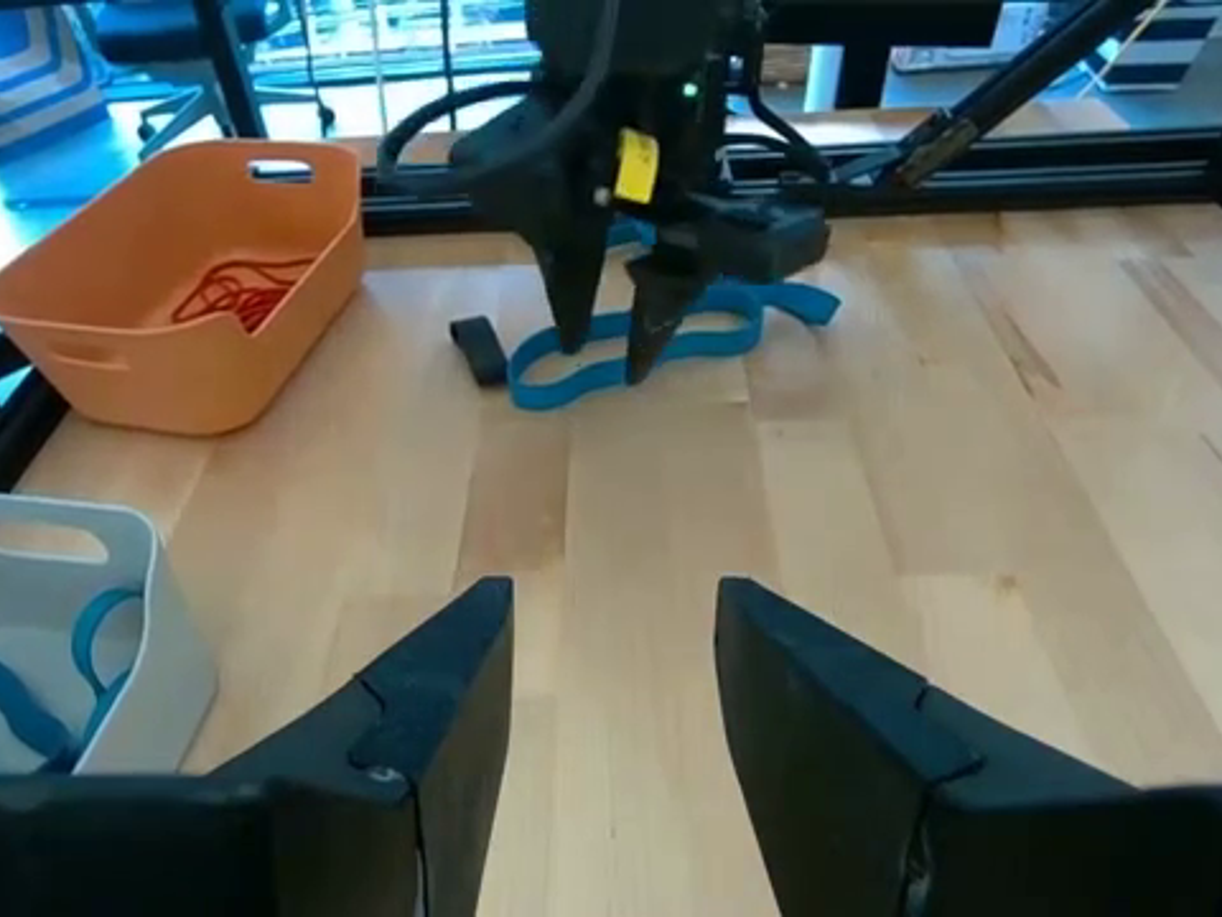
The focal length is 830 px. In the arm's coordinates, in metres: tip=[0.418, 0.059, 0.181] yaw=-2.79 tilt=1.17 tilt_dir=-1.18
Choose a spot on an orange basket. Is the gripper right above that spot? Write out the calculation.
Orange basket: pixel (151, 368)
Where the gripper would land: below the image
Error right in the image ≈ -0.212 m
Error up in the image ≈ 0.253 m
Image right, in the arm's axes = (cos(yaw), sin(yaw)) = (cos(-2.79), sin(-2.79)) = (-0.939, -0.344)
Image up, in the arm's axes = (-sin(yaw), cos(yaw)) = (0.344, -0.939)
Move = error right · image right + error up · image up = -0.212 · (-0.939, -0.344) + 0.253 · (0.344, -0.939) = (0.286, -0.165) m
New position = tip + move = (0.418, 0.059) + (0.286, -0.165) = (0.704, -0.106) m
Length of the move = √(0.286² + (-0.165)²) = 0.330 m
Lined up (within 0.02 m)? 0.330 ≥ 0.02, so no
